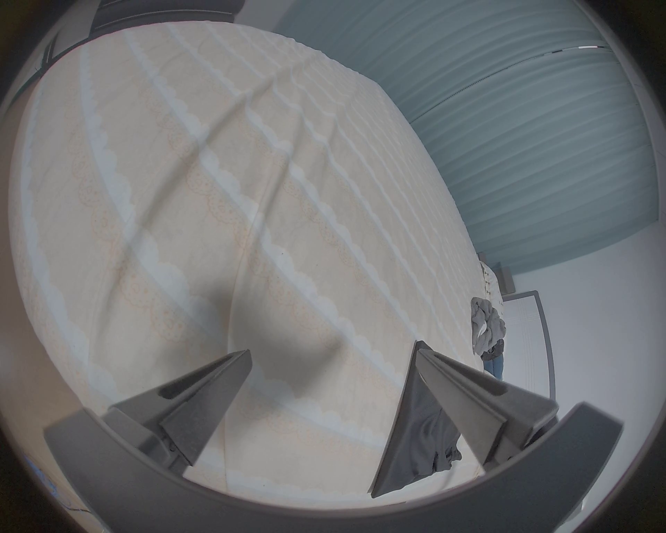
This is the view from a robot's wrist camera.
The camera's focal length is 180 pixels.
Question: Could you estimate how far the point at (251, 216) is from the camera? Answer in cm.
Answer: approximately 12.9 centimetres

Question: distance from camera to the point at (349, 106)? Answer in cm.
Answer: approximately 31.7 centimetres

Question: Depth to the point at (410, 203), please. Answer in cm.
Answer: approximately 35.9 centimetres

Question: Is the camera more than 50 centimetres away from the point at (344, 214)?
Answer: no

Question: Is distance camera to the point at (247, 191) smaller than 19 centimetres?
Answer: yes

